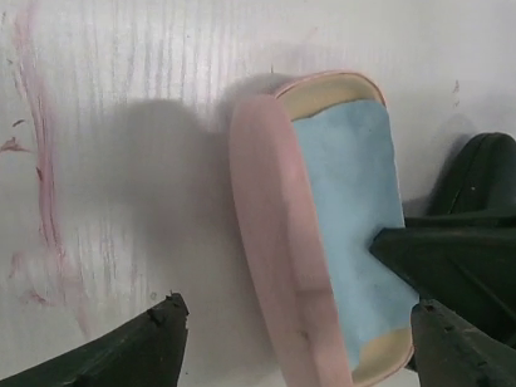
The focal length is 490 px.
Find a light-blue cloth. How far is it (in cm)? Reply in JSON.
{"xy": [345, 142], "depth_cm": 22.0}
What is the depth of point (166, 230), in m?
0.20
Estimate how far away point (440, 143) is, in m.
0.31
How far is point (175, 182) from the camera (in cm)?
19.5
